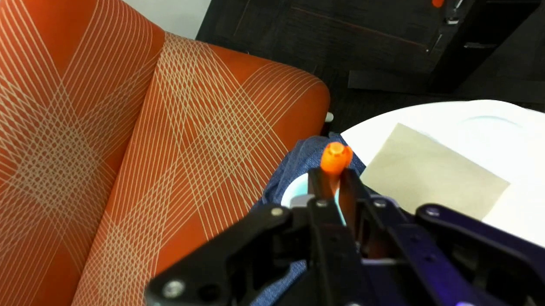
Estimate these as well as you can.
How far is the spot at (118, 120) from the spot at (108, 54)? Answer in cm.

around 17.6 centimetres

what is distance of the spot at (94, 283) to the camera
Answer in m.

around 0.935 metres

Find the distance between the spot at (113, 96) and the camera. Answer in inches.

around 32.6 inches

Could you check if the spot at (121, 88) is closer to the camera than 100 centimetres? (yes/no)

yes

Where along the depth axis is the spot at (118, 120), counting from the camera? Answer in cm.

around 86.7 centimetres

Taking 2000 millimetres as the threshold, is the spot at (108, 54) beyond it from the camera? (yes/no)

no

